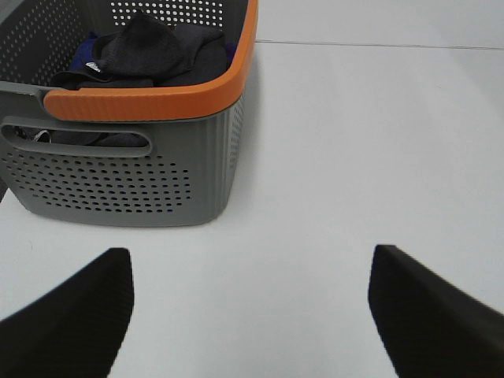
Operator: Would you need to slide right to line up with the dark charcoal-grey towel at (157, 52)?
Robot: no
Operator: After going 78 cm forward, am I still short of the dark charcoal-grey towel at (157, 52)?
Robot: no
